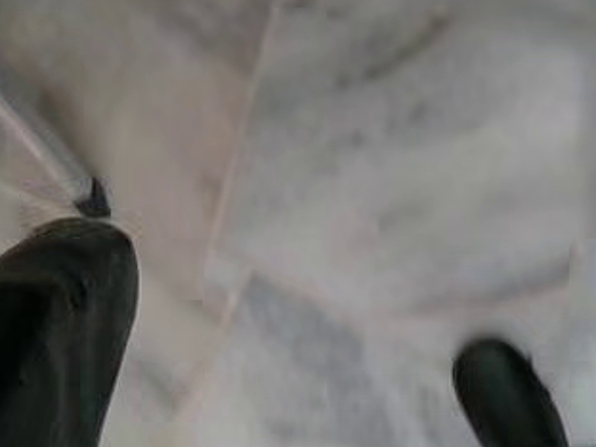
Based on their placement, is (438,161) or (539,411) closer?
(539,411)

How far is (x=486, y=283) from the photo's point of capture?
652 mm

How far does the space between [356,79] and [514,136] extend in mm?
142

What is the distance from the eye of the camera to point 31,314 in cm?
7.3

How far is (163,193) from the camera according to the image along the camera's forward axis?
686 millimetres

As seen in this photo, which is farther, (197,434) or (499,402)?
(197,434)

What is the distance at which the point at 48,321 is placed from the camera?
73 millimetres

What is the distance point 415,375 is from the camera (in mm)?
662

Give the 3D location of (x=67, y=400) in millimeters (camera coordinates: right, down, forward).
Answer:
(-23, 17, 78)

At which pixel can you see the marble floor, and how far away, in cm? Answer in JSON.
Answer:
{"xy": [442, 134], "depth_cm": 65.4}

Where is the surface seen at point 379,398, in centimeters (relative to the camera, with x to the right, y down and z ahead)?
(7.0, 15.0, 66.7)

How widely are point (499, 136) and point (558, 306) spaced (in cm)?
15.1

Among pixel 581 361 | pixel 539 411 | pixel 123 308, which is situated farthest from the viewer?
pixel 581 361

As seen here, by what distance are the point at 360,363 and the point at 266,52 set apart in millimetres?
280

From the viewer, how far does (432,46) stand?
2.143 ft

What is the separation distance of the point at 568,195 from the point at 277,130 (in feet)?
0.825

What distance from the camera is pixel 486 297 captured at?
0.652 m

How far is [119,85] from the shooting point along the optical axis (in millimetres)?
688
